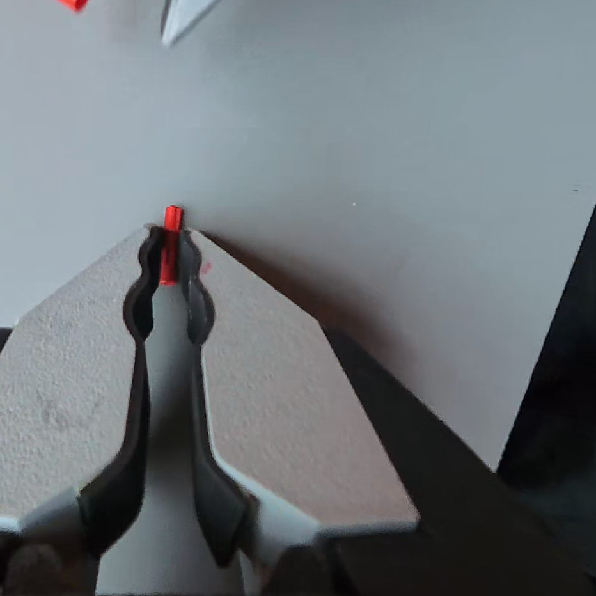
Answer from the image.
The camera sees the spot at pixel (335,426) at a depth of 8.1cm.
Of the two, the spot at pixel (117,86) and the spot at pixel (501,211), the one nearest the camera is the spot at pixel (117,86).
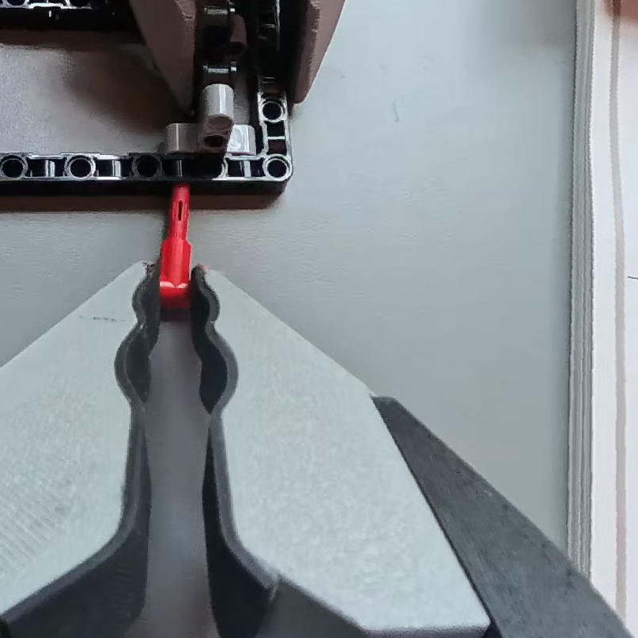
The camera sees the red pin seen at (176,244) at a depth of 14.6cm.
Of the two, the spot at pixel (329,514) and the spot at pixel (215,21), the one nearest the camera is the spot at pixel (329,514).
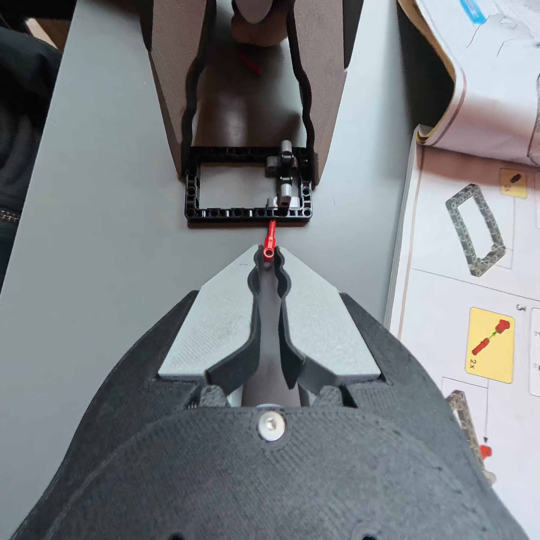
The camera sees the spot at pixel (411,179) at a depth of 16.7cm.
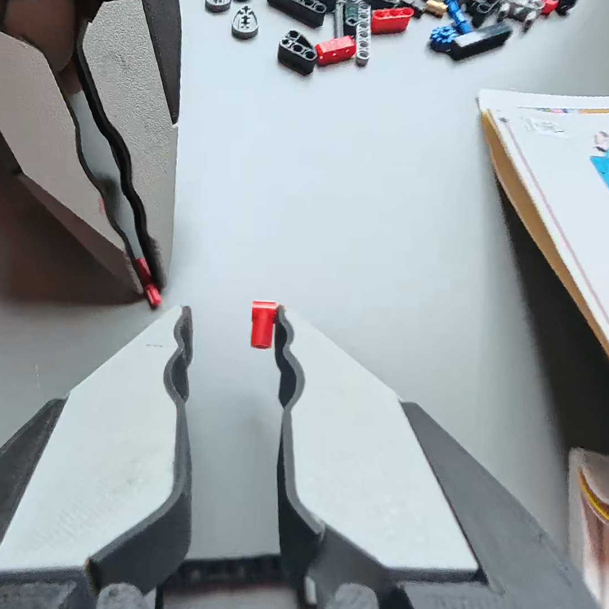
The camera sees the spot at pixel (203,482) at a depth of 16.2cm.
